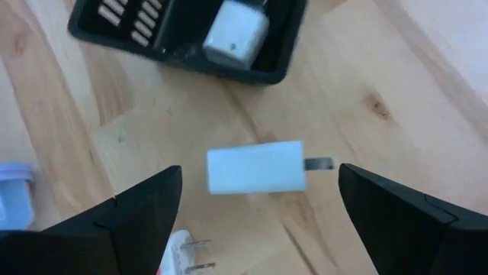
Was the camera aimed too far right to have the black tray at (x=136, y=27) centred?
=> yes
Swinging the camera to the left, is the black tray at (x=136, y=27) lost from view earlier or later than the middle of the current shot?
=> later
